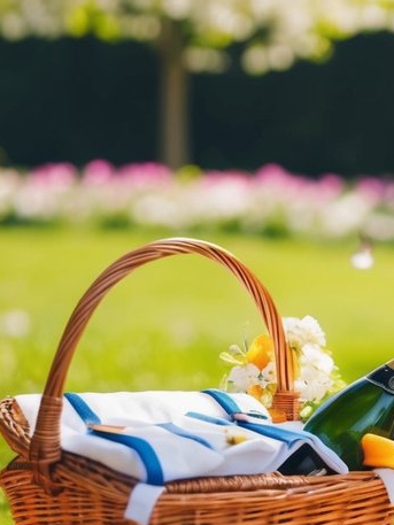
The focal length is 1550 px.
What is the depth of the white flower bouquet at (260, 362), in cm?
327.5
